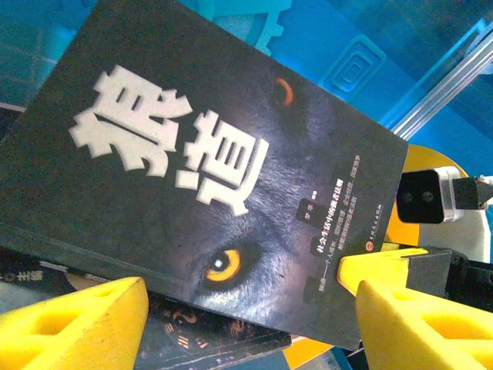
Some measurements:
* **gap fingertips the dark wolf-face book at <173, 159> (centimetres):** 7.6
